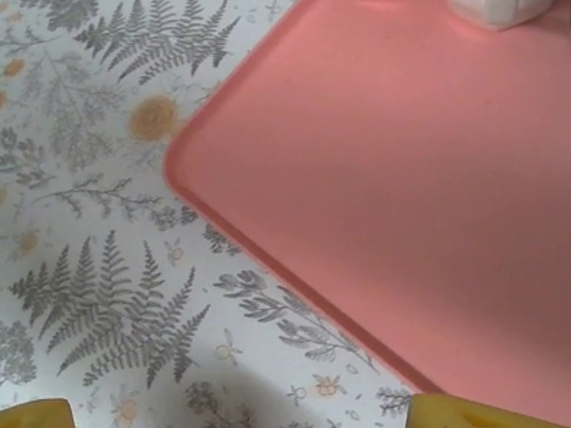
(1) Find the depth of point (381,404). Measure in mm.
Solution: approx. 295 mm
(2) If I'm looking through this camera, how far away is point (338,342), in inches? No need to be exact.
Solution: approx. 12 in
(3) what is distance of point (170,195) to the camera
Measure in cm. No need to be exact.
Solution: approx. 38 cm
